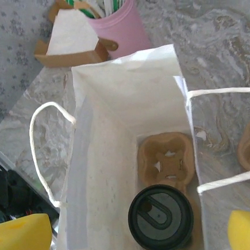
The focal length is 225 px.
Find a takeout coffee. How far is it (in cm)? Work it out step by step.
Position in the image: (160, 219)
Edge pixels: (128, 219), (193, 219)
Apparent size = 193 - 128 = 65 px
Actual size: about 8.6 cm
Depth = focal length * actual size / apparent size = 225 * 8.6 / 65 = 29.8 cm
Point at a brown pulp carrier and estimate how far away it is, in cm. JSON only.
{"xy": [166, 158], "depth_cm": 45.1}
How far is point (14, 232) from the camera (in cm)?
7.3
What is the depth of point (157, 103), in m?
0.306
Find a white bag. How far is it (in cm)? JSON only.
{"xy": [102, 173], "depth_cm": 28.7}
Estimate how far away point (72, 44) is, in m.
0.643
